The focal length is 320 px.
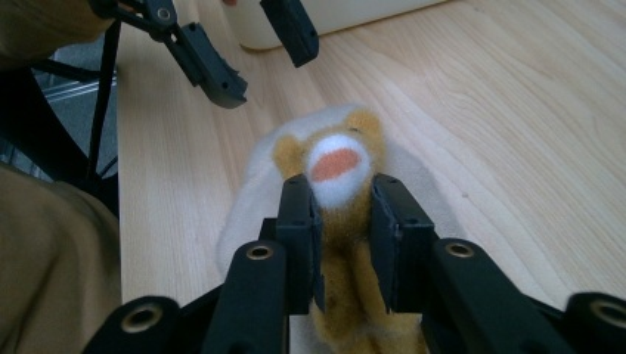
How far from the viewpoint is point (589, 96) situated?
24.7 centimetres

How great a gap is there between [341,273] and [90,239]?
0.228 meters

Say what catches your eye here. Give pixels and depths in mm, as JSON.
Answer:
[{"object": "mitten", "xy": [254, 199], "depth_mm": 174}, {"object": "tan plush toy", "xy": [340, 221], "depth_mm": 96}]

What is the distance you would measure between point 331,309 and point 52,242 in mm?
233

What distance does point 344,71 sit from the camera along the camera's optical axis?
28.3 cm

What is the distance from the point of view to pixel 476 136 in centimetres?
23.9

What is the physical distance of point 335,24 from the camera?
0.298 m

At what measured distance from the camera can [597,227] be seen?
19.8 cm

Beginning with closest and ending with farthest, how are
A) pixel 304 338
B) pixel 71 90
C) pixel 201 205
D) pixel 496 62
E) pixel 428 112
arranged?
pixel 304 338
pixel 201 205
pixel 428 112
pixel 496 62
pixel 71 90

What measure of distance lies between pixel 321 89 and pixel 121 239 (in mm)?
191

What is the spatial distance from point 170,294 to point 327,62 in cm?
22.4

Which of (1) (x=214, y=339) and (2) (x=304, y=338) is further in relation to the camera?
(2) (x=304, y=338)

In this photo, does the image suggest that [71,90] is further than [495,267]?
Yes

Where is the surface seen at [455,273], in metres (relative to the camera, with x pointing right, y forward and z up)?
(0.028, 0.062, -0.019)

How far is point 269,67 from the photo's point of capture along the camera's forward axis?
294 mm

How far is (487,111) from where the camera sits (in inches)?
9.81

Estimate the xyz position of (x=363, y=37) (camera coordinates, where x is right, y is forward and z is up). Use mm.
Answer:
(49, 304, 132)

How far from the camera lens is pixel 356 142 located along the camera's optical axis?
113mm
